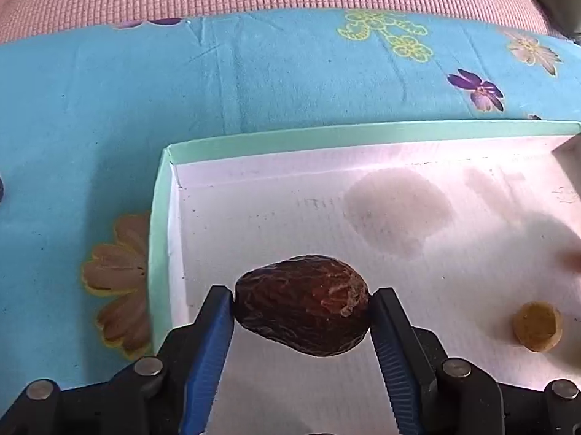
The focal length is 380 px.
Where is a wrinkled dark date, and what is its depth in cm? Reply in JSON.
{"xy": [303, 304], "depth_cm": 10.9}
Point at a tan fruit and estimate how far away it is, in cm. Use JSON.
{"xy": [537, 326], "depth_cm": 14.0}
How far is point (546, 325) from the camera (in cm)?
13.7
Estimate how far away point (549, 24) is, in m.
0.409
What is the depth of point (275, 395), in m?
0.134
